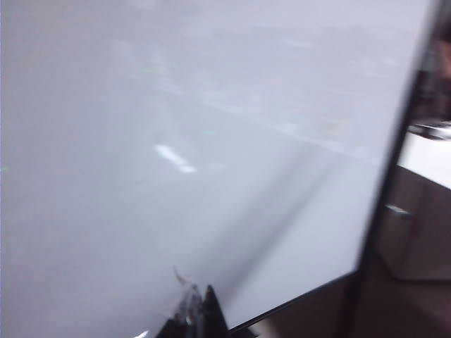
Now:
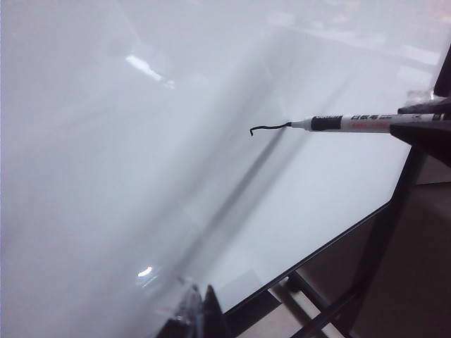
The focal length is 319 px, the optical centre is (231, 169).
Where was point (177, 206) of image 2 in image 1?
[201, 232]
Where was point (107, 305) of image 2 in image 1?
[147, 294]
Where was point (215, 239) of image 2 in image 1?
[221, 264]
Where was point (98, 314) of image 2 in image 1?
[141, 299]
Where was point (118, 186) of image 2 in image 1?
[173, 212]
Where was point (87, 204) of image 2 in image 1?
[156, 219]
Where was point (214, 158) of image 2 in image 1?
[226, 206]
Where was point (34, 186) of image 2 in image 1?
[137, 203]
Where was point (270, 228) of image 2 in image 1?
[258, 266]
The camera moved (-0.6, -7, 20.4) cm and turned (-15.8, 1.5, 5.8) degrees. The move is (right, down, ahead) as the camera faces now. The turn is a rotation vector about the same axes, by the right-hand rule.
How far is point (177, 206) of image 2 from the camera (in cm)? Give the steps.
Same point in image 1: (201, 232)
Lens distortion: small
With the camera's turn undone = (201, 232) rotated by (15.8, -1.5, -5.8) degrees = (195, 146)
Shift in y = 146 - 206 = -60 px
Pixels from centre = 146 - 169 = -23 px
Depth = (focal length * move down - pixels from centre * move ahead) / shift = (319 * (-7) - (-23) * 20.4) / (-60) = (-2233 - (-469.2)) / (-60) = -1763.8 / (-60) = 29.4 cm
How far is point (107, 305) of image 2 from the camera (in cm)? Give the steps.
Same point in image 1: (147, 294)
Lens distortion: small
With the camera's turn undone = (147, 294) rotated by (15.8, -1.5, -5.8) degrees = (152, 208)
Shift in y = 208 - 305 = -97 px
Pixels from centre = 208 - 169 = 39 px
Depth = (focal length * move down - pixels from centre * move ahead) / shift = (319 * (-7) - 39 * 20.4) / (-97) = (-2233 - 795.6) / (-97) = -3028.6 / (-97) = 31.2 cm
